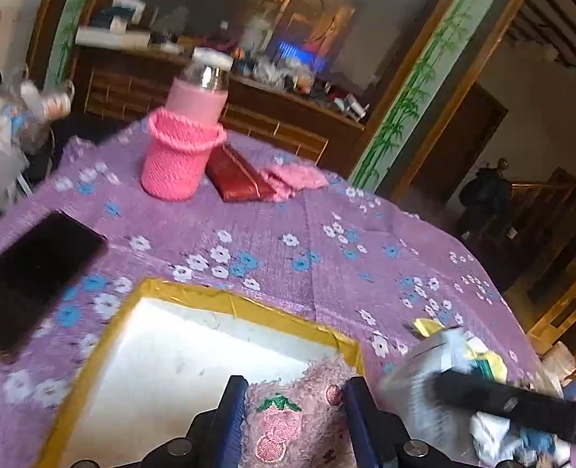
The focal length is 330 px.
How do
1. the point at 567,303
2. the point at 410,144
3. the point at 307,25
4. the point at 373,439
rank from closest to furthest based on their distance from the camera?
the point at 373,439, the point at 307,25, the point at 410,144, the point at 567,303

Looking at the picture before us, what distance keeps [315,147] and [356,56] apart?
0.443 meters

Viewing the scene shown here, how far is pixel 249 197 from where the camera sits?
1.546 feet

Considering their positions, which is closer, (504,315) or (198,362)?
(198,362)

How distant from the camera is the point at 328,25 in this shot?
1134 mm

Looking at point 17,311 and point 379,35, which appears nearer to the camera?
point 17,311

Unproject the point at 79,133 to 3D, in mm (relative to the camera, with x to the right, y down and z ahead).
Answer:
(-722, -392, 956)

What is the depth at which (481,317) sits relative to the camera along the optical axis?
52.6 centimetres

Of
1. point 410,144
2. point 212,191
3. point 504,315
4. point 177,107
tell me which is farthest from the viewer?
point 410,144

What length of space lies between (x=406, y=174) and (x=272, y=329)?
1.271 m

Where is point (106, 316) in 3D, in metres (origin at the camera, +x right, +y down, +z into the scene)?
(-0.145, 0.059, 0.227)

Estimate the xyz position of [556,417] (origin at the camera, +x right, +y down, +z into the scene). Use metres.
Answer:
(0.115, 0.070, 0.088)

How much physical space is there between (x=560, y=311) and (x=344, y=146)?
1.894 m

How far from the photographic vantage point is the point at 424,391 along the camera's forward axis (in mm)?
137

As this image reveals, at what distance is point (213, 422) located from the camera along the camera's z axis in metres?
0.081

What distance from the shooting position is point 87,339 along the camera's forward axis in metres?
0.202

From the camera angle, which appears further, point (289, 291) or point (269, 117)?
point (269, 117)

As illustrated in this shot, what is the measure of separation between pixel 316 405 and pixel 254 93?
1.149m

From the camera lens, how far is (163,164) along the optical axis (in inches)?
14.48

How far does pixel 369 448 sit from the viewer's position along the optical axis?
7.1cm

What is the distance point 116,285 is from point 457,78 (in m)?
1.431

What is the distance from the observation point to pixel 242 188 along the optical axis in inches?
18.32

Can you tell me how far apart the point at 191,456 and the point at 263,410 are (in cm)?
4.0
